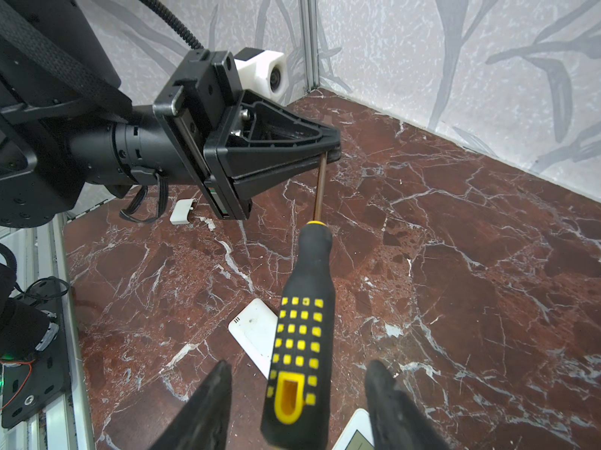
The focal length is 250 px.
Question: Checking: how far is the spot at (181, 210) from my camera right now? Roughly is fine.
Answer: From the viewpoint of this photo, the spot at (181, 210) is 48 cm away.

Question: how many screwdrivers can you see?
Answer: just one

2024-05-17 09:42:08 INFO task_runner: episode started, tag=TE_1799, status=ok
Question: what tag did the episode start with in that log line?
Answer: The tag is TE_1799.

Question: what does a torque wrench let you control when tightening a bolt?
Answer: how much torque is applied

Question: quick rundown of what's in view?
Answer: A black robot gripper, a screwdriver, a few small white items, a white camera-like device, a marbled brown surface and a pale patterned wall.

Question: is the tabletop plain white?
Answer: no, dark reddish-brown

